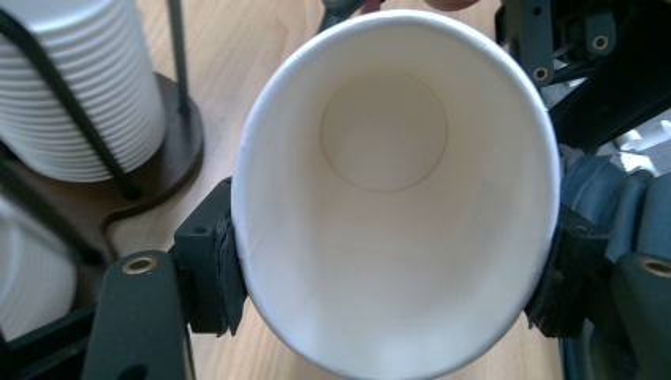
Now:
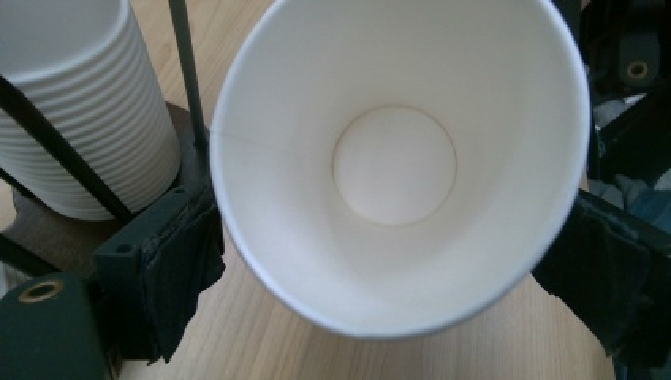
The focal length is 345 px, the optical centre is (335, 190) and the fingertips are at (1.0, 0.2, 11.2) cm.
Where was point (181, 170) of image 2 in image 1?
[167, 133]
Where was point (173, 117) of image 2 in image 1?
[159, 83]
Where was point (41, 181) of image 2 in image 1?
[35, 138]
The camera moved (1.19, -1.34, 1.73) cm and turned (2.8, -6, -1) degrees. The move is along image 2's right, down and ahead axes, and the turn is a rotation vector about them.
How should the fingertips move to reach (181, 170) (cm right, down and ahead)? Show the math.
In image 1: (167, 133)
Lens distortion: small
Without the rotation = (167, 133) rotated by (-2.8, 6, 1) degrees = (211, 150)
Parallax in x = 211 - 181 = 30 px
Pixels from centre = 211 - 335 = -124 px
Depth = (focal length * move right - pixels from centre * move ahead) / parallax = (345 * 1.19 - (-124) * 1.73) / 30 = (410.55 - (-214.52)) / 30 = 625.07 / 30 = 20.8 cm
Right of the camera = (x - centre x) * depth / focal length = (181 - 335) * 20.8 / 345 = -9.3 cm
Down from the camera = (y - centre y) * depth / focal length = (170 - 190) * 20.8 / 345 = -1.2 cm
Offset = (right, down, depth) - fingertips = (-9.3, -1.2, 20.8) - (1.0, 0.2, 11.2) = (-10.3, -1.4, 9.6) cm
If I closed now, would that point be between the fingertips? no
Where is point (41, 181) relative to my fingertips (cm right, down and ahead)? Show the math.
In image 1: (35, 138)
Lens distortion: small
Without the rotation = (35, 138) rotated by (-2.8, 6, 1) degrees = (96, 154)
Parallax in x = 96 - 41 = 55 px
Pixels from centre = 96 - 335 = -239 px
Depth = (focal length * move right - pixels from centre * move ahead) / parallax = (345 * 1.19 - (-239) * 1.73) / 55 = (410.55 - (-413.47)) / 55 = 824.02 / 55 = 15.0 cm
Right of the camera = (x - centre x) * depth / focal length = (41 - 335) * 15.0 / 345 = -12.8 cm
Down from the camera = (y - centre y) * depth / focal length = (181 - 190) * 15.0 / 345 = -0.4 cm
Offset = (right, down, depth) - fingertips = (-12.8, -0.4, 15.0) - (1.0, 0.2, 11.2) = (-13.8, -0.6, 3.8) cm
If I closed now, would that point be between the fingertips? no
